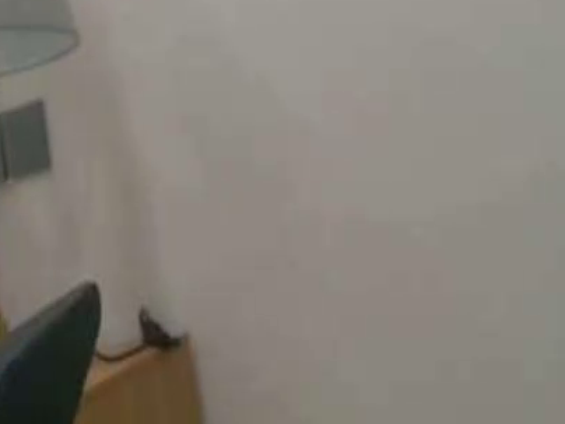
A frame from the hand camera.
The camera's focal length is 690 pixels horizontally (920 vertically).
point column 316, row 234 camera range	105.2 centimetres
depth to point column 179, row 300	113.0 centimetres
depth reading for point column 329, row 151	104.0 centimetres
